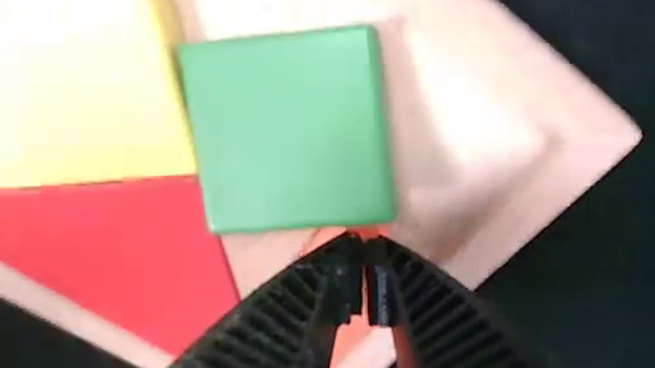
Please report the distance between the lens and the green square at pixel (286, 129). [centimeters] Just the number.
11.6
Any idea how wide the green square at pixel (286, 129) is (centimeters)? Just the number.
4.0
